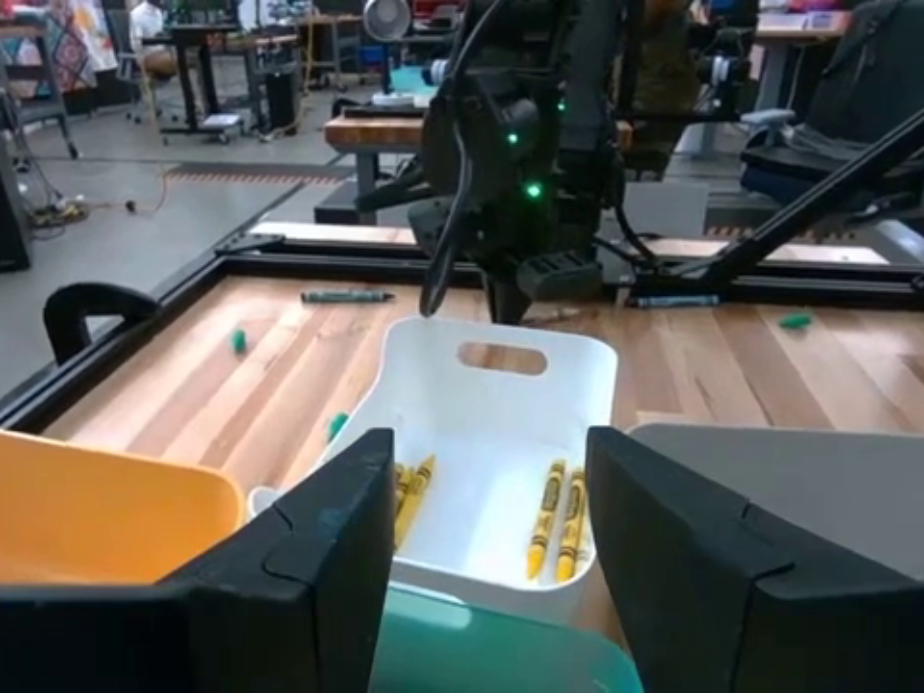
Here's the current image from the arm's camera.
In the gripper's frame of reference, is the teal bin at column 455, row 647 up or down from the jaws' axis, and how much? down by 5.2 in
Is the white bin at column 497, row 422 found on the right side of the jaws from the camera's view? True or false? true
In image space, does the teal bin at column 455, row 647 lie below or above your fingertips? below
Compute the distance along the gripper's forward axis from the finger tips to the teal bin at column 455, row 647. 3.5 in
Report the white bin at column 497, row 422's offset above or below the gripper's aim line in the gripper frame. down by 5.2 in
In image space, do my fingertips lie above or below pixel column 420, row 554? above
